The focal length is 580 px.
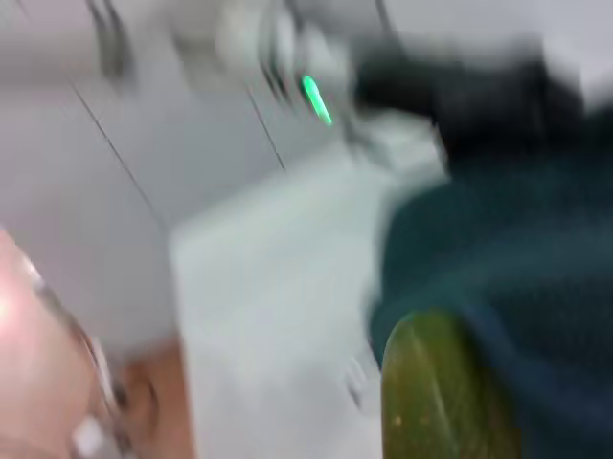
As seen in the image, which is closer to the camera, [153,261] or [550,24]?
[550,24]

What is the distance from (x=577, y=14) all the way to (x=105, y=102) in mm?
765

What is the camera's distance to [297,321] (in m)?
0.571

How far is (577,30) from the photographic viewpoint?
0.634 m

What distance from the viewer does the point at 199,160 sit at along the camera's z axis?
111.3 cm

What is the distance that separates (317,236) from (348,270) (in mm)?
77

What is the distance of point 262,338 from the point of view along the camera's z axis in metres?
0.573

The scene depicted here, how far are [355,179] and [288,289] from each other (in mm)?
179

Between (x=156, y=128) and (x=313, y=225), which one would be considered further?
(x=156, y=128)

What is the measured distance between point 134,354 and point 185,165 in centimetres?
57.4

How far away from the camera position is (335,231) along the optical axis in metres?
0.655

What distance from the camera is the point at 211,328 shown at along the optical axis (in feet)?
2.022

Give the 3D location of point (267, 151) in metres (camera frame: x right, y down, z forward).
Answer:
(-0.087, -0.154, 1.118)

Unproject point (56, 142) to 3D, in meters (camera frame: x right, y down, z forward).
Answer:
(-0.472, -0.162, 1.076)

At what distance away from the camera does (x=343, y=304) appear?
1.851ft

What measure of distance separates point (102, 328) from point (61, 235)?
10.85 inches

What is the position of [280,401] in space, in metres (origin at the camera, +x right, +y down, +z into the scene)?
(-0.028, 0.146, 0.497)

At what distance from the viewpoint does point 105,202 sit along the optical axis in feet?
3.814

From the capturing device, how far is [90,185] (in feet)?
3.728

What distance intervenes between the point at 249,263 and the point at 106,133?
21.26 inches
